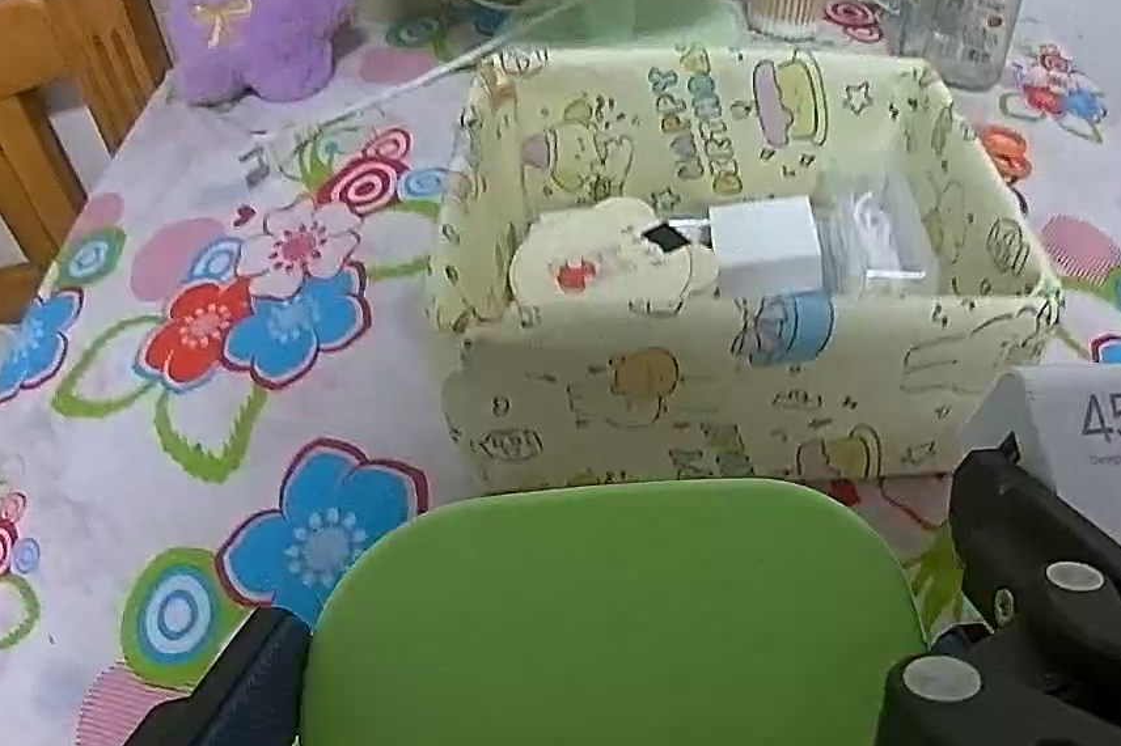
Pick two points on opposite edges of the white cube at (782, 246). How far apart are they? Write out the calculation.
True size ~ 4.4 cm
Opposite edges: (714, 253), (820, 243)
Size in the image = sqrt((820 - 714)**2 + (253 - 243)**2) = 106 px
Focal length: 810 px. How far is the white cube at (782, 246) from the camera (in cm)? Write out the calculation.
Distance from the camera = focal length * true size / size in the image = 810 * 4.4 / 106 = 33.6 cm
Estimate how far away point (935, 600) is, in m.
0.265
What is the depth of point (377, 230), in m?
0.390
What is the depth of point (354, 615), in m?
0.106
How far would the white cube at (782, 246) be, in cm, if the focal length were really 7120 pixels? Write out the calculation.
Distance from the camera = focal length * true size / size in the image = 7120 * 4.4 / 106 = 295.5 cm
